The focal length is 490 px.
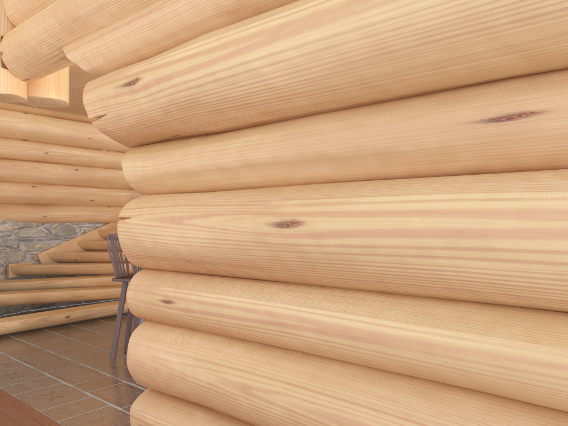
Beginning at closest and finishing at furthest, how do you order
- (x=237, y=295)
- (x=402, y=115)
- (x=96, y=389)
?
1. (x=402, y=115)
2. (x=237, y=295)
3. (x=96, y=389)

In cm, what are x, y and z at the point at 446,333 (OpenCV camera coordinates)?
(55, 40, 165)

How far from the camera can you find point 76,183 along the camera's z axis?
335 inches

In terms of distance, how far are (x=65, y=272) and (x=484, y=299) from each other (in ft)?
24.7

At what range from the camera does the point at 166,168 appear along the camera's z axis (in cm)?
281

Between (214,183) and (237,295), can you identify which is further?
(214,183)

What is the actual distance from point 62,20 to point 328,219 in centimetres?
279

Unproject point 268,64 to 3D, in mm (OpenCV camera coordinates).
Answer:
(-66, -640, 2113)

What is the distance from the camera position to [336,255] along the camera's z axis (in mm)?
1909

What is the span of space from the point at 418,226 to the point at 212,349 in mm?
1290

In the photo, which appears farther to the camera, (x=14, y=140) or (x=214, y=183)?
(x=14, y=140)

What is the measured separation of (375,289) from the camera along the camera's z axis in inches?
76.0

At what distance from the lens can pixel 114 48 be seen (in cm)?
316

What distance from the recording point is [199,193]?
2.64 metres

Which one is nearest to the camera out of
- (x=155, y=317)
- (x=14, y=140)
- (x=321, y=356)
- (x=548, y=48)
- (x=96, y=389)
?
(x=548, y=48)

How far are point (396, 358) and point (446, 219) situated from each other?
54 cm

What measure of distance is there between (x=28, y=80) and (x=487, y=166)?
4.25 metres

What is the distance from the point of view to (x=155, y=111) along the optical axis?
272cm

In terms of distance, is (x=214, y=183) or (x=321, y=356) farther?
(x=214, y=183)

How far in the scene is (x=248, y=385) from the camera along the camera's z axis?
220 cm

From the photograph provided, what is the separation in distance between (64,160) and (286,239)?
24.2ft

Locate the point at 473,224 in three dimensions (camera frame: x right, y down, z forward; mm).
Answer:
(596, 38, 1549)

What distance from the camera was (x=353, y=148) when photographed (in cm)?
199
